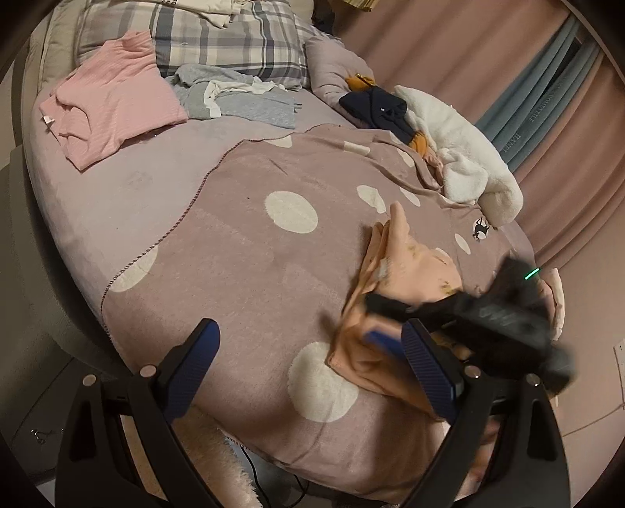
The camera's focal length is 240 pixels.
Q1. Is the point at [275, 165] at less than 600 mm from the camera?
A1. Yes.

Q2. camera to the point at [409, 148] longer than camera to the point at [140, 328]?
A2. Yes.

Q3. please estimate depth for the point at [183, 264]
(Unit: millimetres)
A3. 166

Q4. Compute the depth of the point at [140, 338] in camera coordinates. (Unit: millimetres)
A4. 122

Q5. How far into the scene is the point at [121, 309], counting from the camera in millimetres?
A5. 124

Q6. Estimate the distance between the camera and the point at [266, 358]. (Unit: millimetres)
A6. 158

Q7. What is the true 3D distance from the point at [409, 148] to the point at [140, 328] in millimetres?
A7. 691

